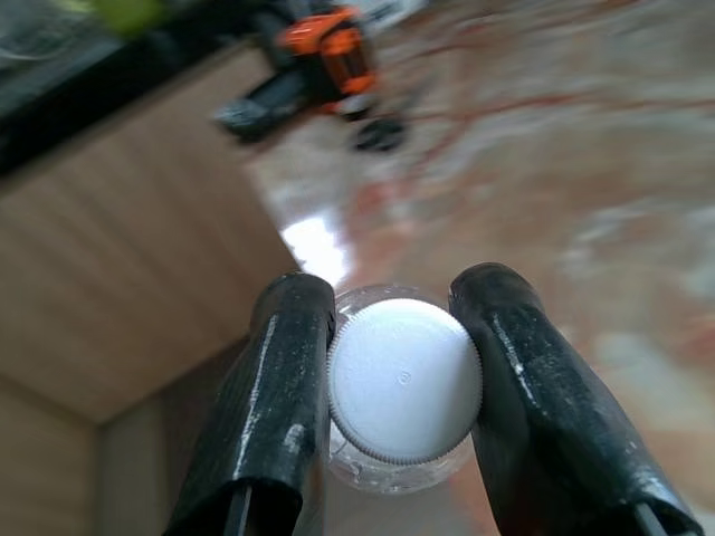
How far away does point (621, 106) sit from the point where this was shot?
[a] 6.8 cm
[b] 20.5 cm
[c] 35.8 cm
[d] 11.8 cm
c

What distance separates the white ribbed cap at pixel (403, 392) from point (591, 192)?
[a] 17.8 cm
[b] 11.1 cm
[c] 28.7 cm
c

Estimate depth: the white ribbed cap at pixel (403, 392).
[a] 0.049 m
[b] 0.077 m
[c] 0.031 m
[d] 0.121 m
b

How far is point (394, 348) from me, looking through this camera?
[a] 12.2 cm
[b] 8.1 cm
b

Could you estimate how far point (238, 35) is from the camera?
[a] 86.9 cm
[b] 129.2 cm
a

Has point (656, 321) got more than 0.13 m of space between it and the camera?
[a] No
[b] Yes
b

